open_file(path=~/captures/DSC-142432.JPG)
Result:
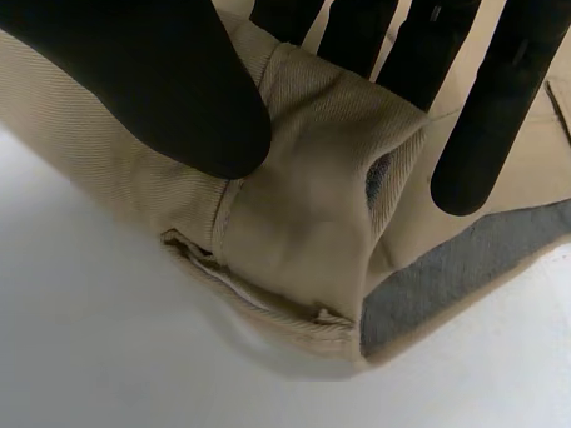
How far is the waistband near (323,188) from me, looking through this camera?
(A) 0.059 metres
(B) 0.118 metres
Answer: (B)
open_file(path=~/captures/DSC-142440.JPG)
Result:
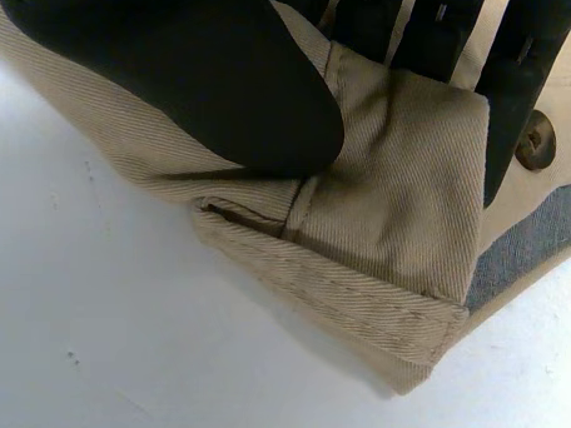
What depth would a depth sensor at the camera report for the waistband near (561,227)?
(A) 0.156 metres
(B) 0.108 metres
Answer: (A)
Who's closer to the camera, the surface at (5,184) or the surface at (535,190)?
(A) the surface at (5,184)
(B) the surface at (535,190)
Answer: (A)
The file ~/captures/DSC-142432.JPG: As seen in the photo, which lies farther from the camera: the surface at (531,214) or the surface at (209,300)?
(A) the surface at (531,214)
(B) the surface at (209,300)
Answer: (A)
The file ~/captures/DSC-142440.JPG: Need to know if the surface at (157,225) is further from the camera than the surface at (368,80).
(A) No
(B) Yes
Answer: (A)
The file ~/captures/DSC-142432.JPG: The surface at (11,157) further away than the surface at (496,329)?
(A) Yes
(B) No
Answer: (B)
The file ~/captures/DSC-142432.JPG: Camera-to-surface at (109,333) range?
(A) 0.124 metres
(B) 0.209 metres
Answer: (A)
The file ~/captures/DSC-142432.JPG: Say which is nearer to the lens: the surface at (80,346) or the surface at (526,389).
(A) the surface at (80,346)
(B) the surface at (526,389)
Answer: (A)
